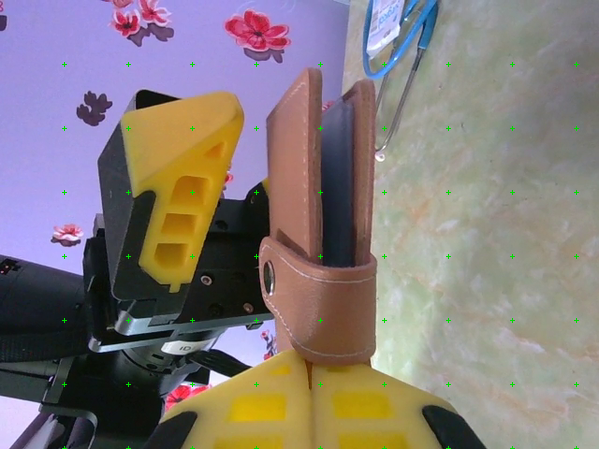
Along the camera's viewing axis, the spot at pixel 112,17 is 59.5 cm out.
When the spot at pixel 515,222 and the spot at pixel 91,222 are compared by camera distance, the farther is the spot at pixel 91,222.
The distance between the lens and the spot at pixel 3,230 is 55.6 cm.
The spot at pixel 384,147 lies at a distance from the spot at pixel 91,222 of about 47.9 cm.
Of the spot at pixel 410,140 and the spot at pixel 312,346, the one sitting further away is the spot at pixel 410,140.
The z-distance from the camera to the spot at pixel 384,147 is 44.7 cm.
